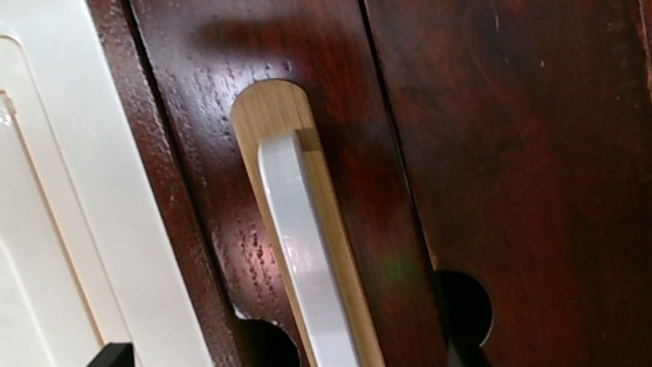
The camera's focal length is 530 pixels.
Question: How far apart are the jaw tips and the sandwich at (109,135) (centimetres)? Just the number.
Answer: no sandwich in this image

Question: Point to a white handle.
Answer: (317,308)

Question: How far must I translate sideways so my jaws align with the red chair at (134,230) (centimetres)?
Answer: no red chair in this image

